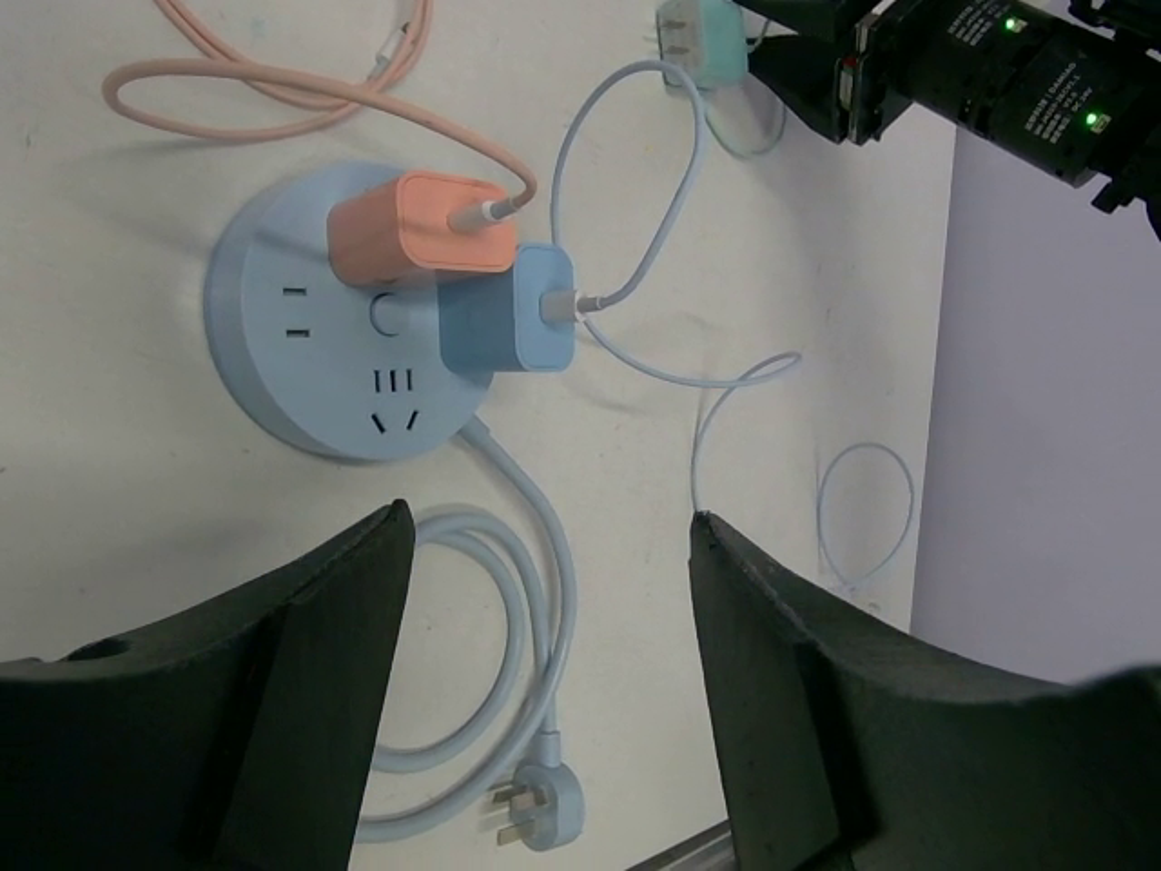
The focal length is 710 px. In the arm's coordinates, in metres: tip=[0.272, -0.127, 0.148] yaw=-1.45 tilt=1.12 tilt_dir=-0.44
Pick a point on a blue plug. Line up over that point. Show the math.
Blue plug: at (494, 331)
Where the gripper would land: (263, 485)
Offset right in the picture ≈ 0.049 m
Offset up in the picture ≈ 0.053 m
Picture right, in the arm's axes = (cos(yaw), sin(yaw)) = (cos(-1.45), sin(-1.45)) = (0.121, -0.993)
Picture up, in the arm's axes = (-sin(yaw), cos(yaw)) = (0.993, 0.121)
Move = offset right × picture right + offset up × picture up = 0.049 × (0.121, -0.993) + 0.053 × (0.993, 0.121) = (0.059, -0.042) m
Target = tip + move = (0.272, -0.127) + (0.059, -0.042) = (0.331, -0.169) m
Length of the move = √(0.059² + (-0.042)²) = 0.072 m
Lined up before moving (within 0.02 m)? 0.072 ≥ 0.02, so no
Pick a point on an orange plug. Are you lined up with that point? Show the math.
Orange plug: at (389, 236)
Where the gripper would land: (263, 485)
Offset right in the picture ≈ 0.005 m
Offset up in the picture ≈ 0.074 m
Picture right, in the arm's axes = (cos(yaw), sin(yaw)) = (cos(-1.45), sin(-1.45)) = (0.121, -0.993)
Picture up, in the arm's axes = (-sin(yaw), cos(yaw)) = (0.993, 0.121)
Move = offset right × picture right + offset up × picture up = 0.005 × (0.121, -0.993) + 0.074 × (0.993, 0.121) = (0.074, 0.004) m
Target = tip + move = (0.272, -0.127) + (0.074, 0.004) = (0.346, -0.123) m
Length of the move = √(0.074² + 0.004²) = 0.074 m
Lined up (within 0.02 m)? 0.074 ≥ 0.02, so no
